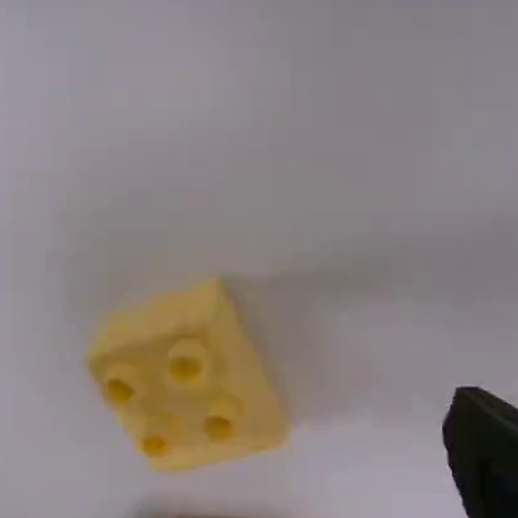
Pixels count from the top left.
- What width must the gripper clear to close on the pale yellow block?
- 3.5 cm.
